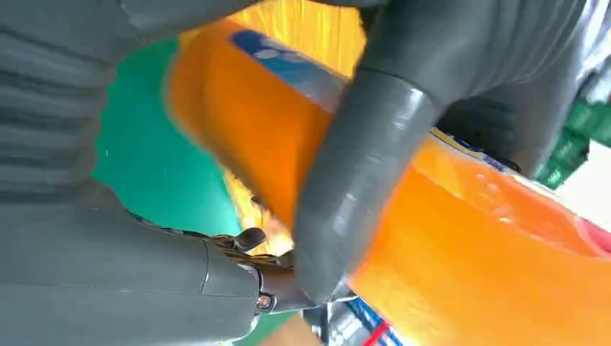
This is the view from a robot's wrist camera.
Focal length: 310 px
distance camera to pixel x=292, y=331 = 78 centimeters.
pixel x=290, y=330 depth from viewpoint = 78 centimeters.
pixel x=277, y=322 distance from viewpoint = 77 centimeters.
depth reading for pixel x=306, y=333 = 79 centimeters.
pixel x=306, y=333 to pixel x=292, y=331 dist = 4 centimeters.
